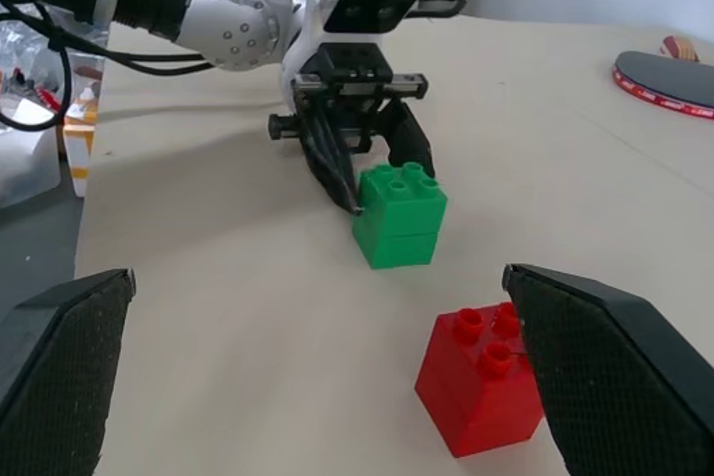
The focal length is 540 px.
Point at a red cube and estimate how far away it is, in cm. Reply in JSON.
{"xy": [477, 387], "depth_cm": 16.2}
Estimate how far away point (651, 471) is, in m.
0.064
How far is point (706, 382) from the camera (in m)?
0.063
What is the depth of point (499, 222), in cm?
30.2
